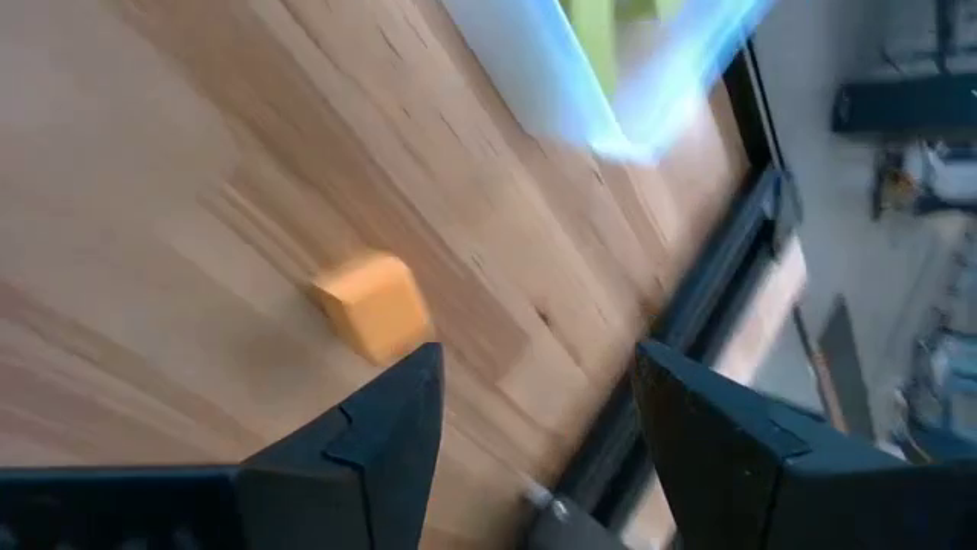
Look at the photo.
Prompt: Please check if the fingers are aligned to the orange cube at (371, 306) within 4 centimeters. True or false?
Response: false

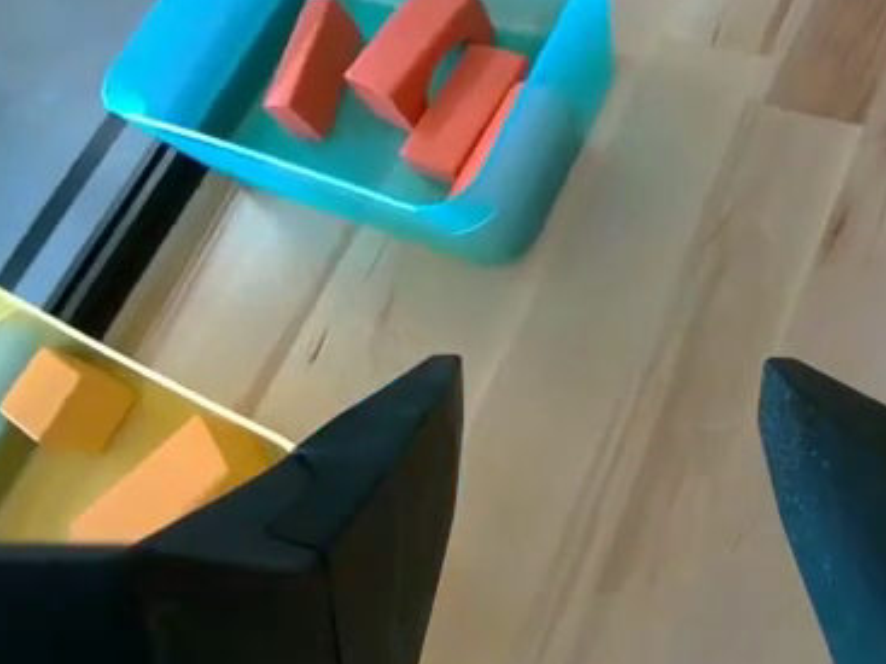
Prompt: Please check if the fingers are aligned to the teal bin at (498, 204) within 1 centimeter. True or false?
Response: false

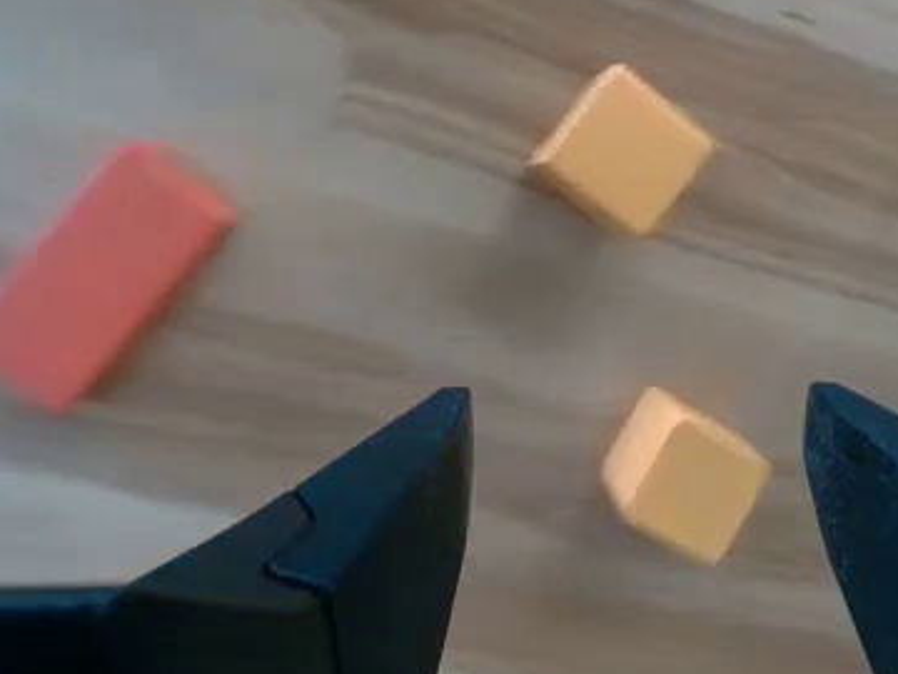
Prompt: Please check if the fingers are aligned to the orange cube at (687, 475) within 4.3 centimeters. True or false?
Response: false

